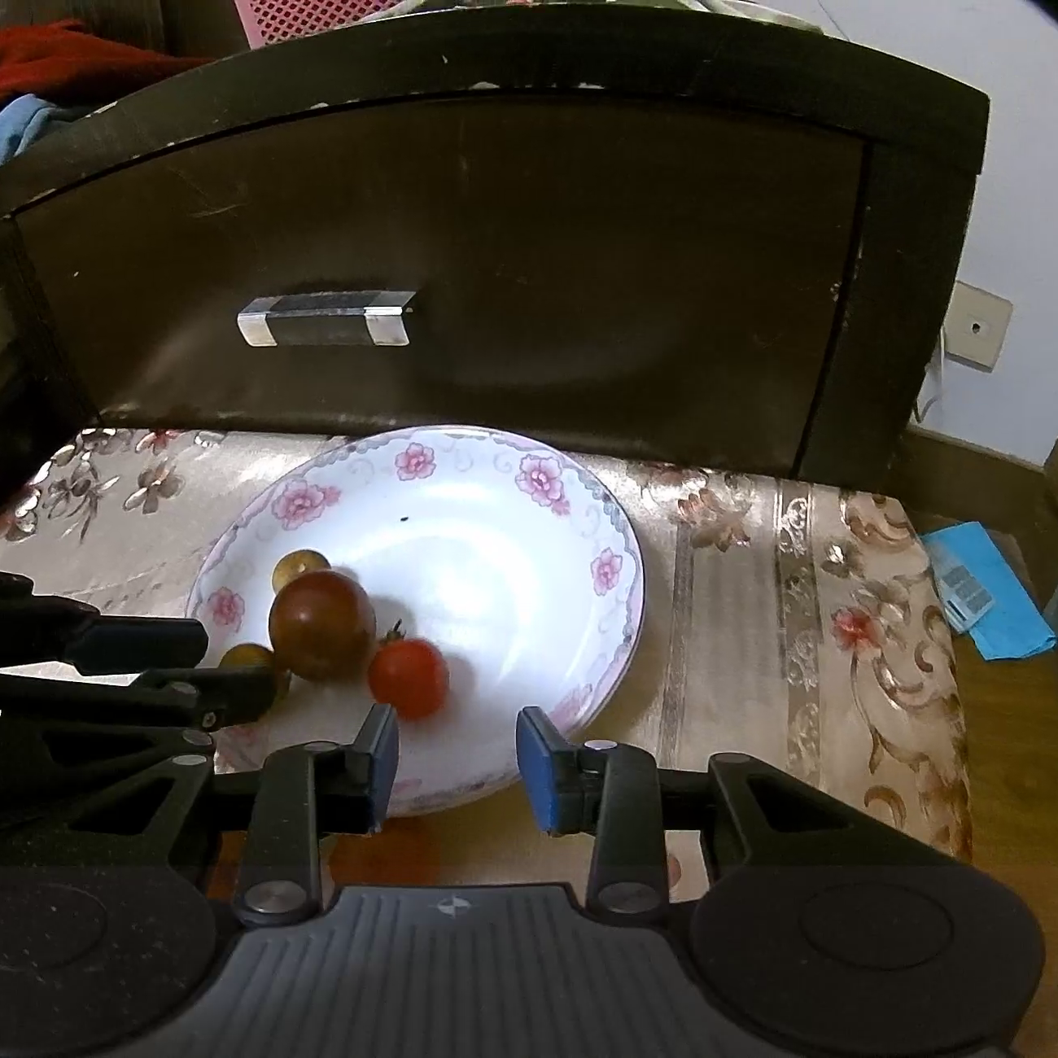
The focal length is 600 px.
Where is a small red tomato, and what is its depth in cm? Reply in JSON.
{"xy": [408, 678], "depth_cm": 20.2}
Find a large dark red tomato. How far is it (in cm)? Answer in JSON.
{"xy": [322, 623], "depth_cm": 21.1}
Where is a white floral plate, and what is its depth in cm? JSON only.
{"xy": [536, 489], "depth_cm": 26.2}
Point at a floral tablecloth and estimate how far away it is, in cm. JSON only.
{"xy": [821, 587], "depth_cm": 22.9}
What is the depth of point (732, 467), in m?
0.264
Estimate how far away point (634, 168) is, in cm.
17.7
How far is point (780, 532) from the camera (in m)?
0.249
